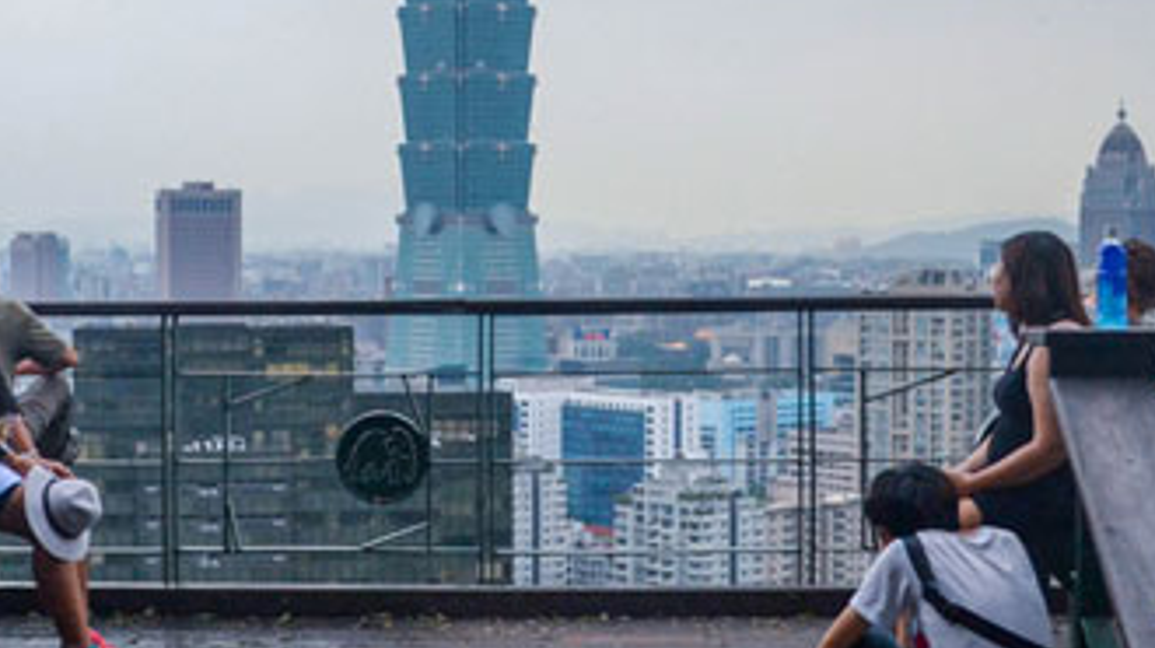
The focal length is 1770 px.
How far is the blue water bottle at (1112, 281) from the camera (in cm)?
452.3
